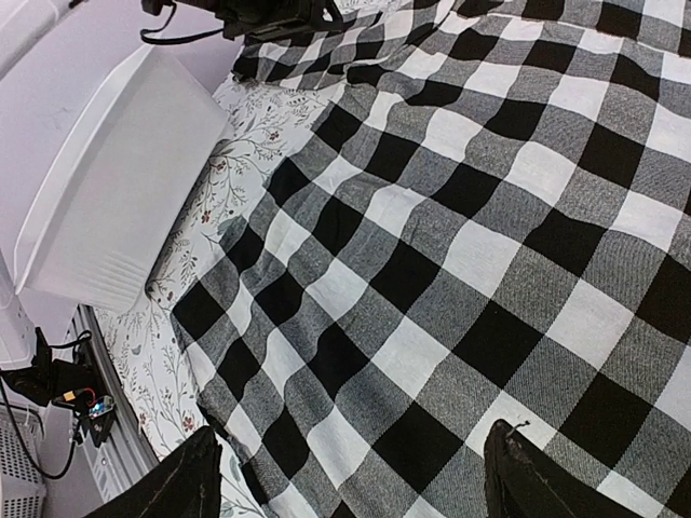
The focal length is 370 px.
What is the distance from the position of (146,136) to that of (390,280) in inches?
12.24

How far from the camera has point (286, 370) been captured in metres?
0.250

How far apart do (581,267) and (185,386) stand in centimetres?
35.4

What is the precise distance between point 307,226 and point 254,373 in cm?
13.1

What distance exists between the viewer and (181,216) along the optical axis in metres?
0.456

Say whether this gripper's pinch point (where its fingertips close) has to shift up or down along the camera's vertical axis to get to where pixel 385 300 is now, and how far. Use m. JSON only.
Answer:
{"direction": "up", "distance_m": 0.023}

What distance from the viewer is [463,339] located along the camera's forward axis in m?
0.208

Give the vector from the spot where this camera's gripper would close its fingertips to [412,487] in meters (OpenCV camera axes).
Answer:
(0.035, 0.075, 0.081)

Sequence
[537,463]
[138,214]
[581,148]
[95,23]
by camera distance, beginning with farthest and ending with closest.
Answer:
[95,23], [138,214], [581,148], [537,463]

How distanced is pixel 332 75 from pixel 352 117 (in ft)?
0.316

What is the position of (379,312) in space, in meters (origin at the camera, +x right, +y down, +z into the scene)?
(0.022, 0.037, 0.247)

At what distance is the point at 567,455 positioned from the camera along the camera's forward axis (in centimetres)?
14.9

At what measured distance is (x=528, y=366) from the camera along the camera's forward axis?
181 mm

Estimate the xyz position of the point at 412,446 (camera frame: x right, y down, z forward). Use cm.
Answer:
(3.8, 10.9, 19.1)

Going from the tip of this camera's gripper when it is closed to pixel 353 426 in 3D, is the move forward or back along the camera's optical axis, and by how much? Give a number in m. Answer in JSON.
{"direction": "forward", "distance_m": 0.112}

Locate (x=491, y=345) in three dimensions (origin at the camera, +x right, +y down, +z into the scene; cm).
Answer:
(8.4, 5.1, 19.8)

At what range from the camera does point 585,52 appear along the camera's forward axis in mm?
229

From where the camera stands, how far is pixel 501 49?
0.926 feet

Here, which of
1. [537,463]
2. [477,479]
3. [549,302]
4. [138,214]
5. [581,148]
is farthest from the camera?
[138,214]

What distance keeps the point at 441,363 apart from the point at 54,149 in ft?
2.133

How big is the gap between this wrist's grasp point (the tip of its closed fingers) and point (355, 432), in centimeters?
12.2

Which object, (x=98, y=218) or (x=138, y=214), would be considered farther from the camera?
(x=138, y=214)

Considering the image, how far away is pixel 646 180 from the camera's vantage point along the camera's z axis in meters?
0.179

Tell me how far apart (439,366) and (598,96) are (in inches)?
8.87

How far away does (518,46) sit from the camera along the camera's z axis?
270 mm

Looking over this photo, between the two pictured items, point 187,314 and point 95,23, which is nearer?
point 187,314

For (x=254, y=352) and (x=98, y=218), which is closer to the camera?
(x=254, y=352)
